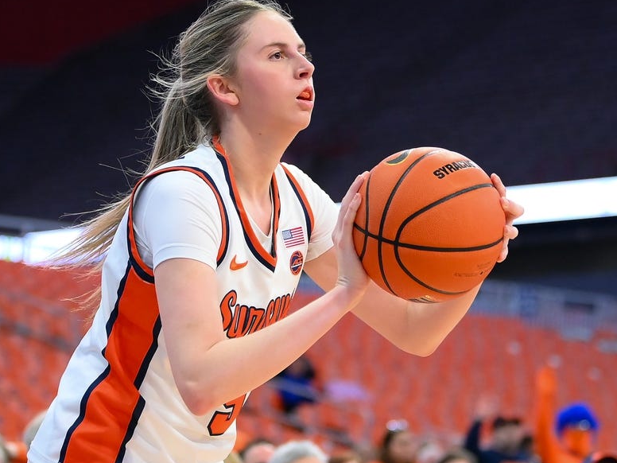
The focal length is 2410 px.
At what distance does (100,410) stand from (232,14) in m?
0.98

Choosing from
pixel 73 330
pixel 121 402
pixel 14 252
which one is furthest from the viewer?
pixel 14 252

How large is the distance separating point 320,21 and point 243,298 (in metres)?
41.5

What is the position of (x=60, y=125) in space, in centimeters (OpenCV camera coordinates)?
(-472, -202, 4593)

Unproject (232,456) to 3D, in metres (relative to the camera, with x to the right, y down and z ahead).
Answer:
(-0.32, 0.94, 10.14)

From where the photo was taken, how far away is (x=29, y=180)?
44013 mm

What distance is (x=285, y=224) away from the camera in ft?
16.7

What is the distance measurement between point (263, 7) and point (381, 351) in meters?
22.9

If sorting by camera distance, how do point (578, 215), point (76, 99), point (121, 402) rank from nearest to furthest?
1. point (121, 402)
2. point (578, 215)
3. point (76, 99)

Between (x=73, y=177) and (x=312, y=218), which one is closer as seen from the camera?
(x=312, y=218)

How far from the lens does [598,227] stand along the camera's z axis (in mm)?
38588

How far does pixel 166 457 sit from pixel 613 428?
77.4 ft

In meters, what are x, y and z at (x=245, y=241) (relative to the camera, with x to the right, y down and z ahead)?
(-0.12, 0.02, 4.75)

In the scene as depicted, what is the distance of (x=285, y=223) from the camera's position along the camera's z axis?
510cm

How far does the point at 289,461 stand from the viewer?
31.6ft

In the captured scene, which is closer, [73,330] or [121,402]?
[121,402]

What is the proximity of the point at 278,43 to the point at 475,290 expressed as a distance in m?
0.68

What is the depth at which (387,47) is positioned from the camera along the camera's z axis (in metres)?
44.1

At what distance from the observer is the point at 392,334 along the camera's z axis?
17.9 feet

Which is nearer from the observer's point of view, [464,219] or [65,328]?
[464,219]

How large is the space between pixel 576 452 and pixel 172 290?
1227 centimetres

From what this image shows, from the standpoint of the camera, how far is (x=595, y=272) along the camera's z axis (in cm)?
3934

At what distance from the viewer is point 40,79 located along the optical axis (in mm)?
47451
